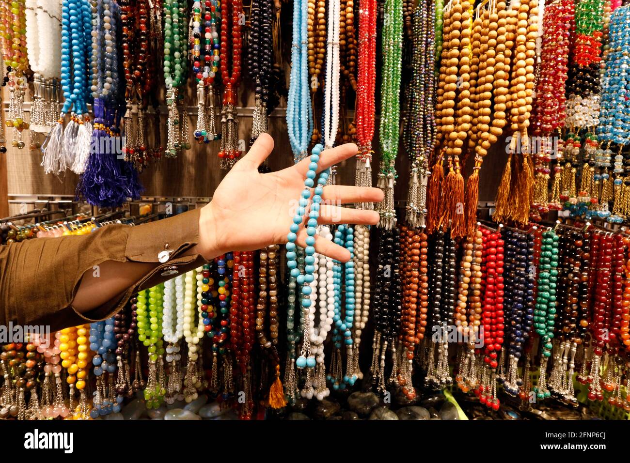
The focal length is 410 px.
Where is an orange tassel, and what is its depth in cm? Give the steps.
Location: (434, 194)
Edges: (430, 234), (440, 151)
Span in pixels = √((440 - 430)² + (234 - 151)²) = 84 px
Actual span ≈ 10.3 cm
Depth = focal length × actual span / span in pixels = 410 × 10.3 / 84 = 50.3 cm
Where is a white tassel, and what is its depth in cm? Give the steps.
Location: (54, 150)
Edges: (50, 173), (60, 117)
Span in pixels = √((60 - 50)² + (173 - 117)²) = 57 px
Actual span ≈ 6.7 cm
Depth = focal length × actual span / span in pixels = 410 × 6.7 / 57 = 48.2 cm
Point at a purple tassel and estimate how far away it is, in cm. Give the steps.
Location: (104, 169)
Edges: (96, 98), (107, 207)
Span in pixels = √((107 - 96)² + (207 - 98)²) = 110 px
Actual span ≈ 13.1 cm
Depth = focal length × actual span / span in pixels = 410 × 13.1 / 110 = 48.8 cm
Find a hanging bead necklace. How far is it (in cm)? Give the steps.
Location: (309, 252)
Edges: (302, 367), (315, 146)
Span in pixels = √((315 - 302)² + (367 - 146)²) = 221 px
Actual span ≈ 20.9 cm
Depth = focal length × actual span / span in pixels = 410 × 20.9 / 221 = 38.8 cm
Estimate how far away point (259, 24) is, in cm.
47.9
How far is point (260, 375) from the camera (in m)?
0.540
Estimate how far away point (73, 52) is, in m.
0.472
